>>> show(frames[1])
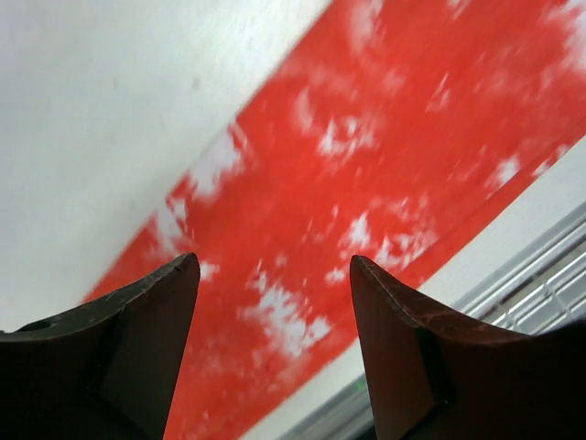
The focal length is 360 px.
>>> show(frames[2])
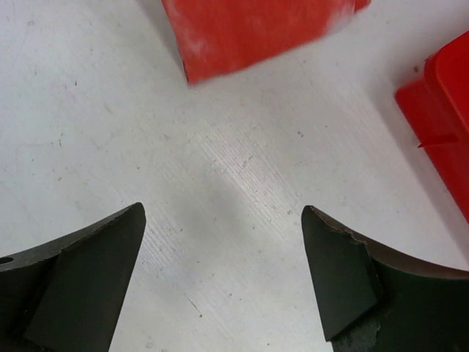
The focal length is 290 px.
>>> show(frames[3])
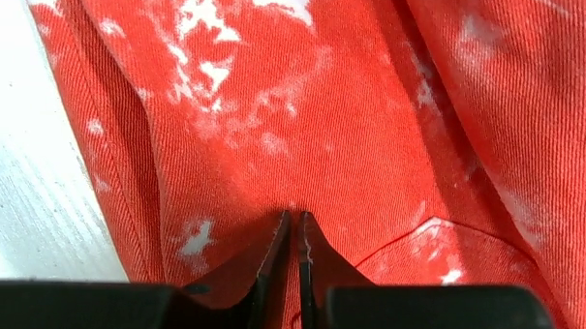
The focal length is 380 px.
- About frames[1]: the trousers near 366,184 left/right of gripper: right
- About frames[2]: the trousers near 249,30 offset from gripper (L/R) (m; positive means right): 0.018
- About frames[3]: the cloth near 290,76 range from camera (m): 0.138
